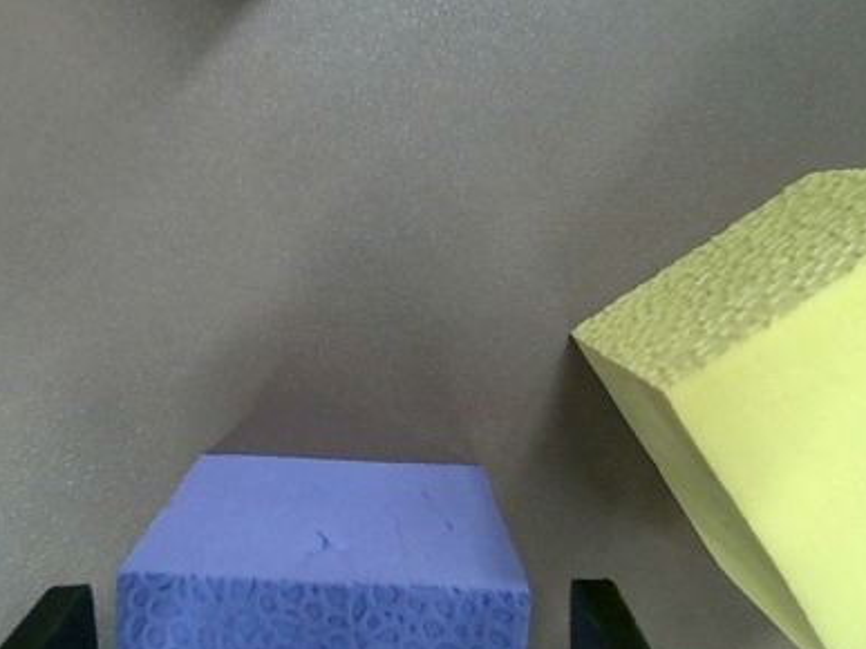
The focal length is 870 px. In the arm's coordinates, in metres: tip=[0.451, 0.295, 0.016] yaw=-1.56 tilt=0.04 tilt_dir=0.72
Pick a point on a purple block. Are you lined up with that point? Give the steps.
Purple block: at (323, 614)
Going straight down, the gripper lands at: (333, 603)
Gap right in the picture ~ 0.002 m
Gap up in the picture ~ 0.016 m
Picture right, in the arm's axes = (cos(yaw), sin(yaw)) = (cos(-1.56), sin(-1.56)) = (0.011, -1.000)
Picture up, in the arm's axes = (-sin(yaw), cos(yaw)) = (1.000, 0.011)
Move = gap right * picture right + gap up * picture up = 0.002 * (0.011, -1.000) + 0.016 * (1.000, 0.011) = (0.016, -0.002) m
Goal = tip + move = (0.451, 0.295) + (0.016, -0.002) = (0.467, 0.293) m
Distance to move = sqrt(0.016**2 + (-0.002)**2) = 0.016 m
Lined up (within 0.02 m)? 0.016 < 0.02, so yes
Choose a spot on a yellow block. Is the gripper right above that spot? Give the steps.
Yellow block: at (860, 383)
Going straight down, the gripper lands at: (333, 603)
Gap right in the picture ~ 0.078 m
Gap up in the picture ~ 0.049 m
Picture right, in the arm's axes = (cos(yaw), sin(yaw)) = (cos(-1.56), sin(-1.56)) = (0.011, -1.000)
Picture up, in the arm's axes = (-sin(yaw), cos(yaw)) = (1.000, 0.011)
Move = gap right * picture right + gap up * picture up = 0.078 * (0.011, -1.000) + 0.049 * (1.000, 0.011) = (0.050, -0.077) m
Goal = tip + move = (0.451, 0.295) + (0.050, -0.077) = (0.501, 0.218) m
Distance to move = sqrt(0.050**2 + (-0.077)**2) = 0.092 m
Lined up (within 0.02 m)? 0.092 >= 0.02, so no
